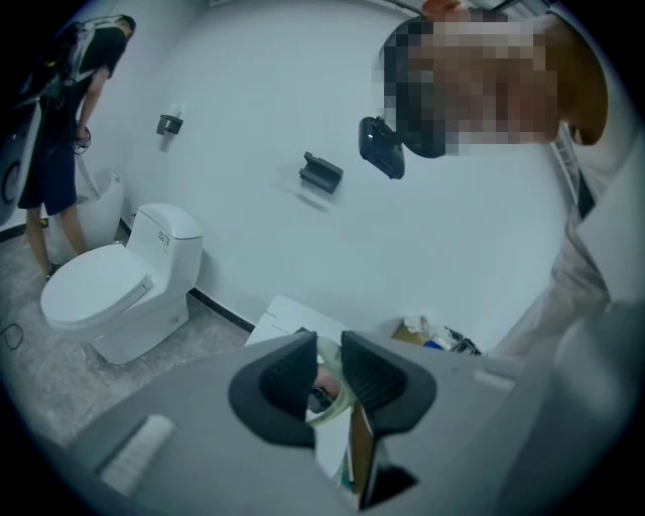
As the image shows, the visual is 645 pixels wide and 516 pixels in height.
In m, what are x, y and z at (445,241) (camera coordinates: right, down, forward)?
(0.618, -0.085, 0.669)

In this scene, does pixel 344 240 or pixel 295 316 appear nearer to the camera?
pixel 295 316

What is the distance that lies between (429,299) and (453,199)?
566 millimetres

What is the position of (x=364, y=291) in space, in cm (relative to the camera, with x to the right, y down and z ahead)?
(19.9, 18.2, 78.4)

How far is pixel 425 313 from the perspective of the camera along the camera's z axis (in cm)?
79.3

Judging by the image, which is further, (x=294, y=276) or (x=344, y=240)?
(x=294, y=276)

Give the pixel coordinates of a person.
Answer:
(61, 130)

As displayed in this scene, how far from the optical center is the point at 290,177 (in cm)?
65.3

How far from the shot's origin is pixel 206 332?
2.521 feet

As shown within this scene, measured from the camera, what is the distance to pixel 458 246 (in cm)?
66.7

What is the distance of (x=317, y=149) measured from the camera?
0.606m

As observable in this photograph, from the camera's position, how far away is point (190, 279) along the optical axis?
23.80 inches

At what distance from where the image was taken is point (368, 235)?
0.700m

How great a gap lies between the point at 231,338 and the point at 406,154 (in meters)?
1.467

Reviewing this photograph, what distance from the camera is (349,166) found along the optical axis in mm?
620

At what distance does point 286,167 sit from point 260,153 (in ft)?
0.537

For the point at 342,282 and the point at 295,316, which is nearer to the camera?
the point at 295,316

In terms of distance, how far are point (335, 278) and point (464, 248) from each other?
73.7cm
